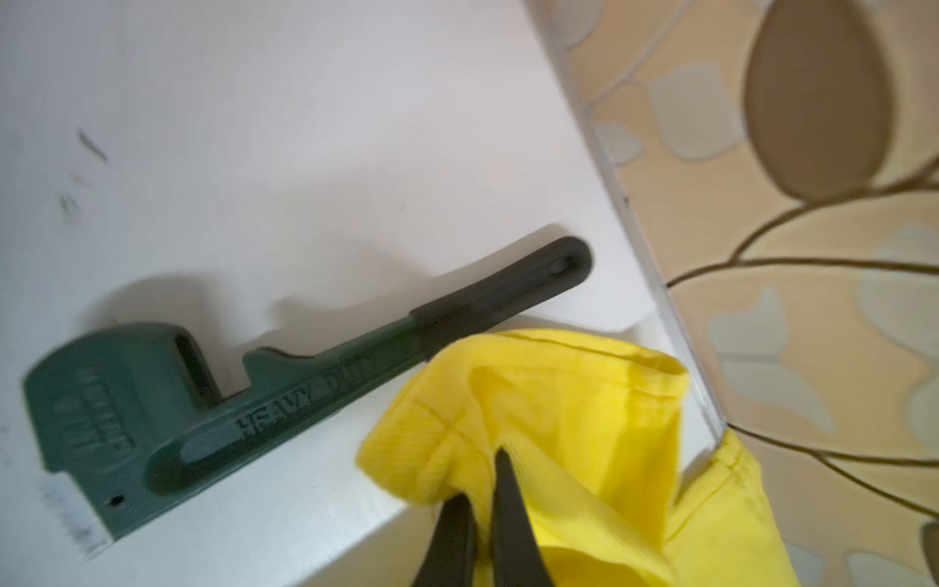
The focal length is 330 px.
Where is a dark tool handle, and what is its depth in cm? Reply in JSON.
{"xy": [461, 314], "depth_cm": 15.3}
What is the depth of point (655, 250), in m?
0.283
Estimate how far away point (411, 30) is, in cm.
18.2
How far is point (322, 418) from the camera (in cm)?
13.1
